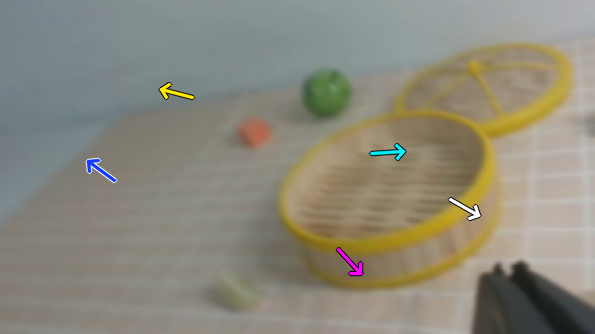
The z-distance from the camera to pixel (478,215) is 47 cm.
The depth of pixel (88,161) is 102 cm.
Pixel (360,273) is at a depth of 48 cm.
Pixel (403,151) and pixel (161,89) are 63 cm apart.
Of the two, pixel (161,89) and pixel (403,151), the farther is pixel (161,89).
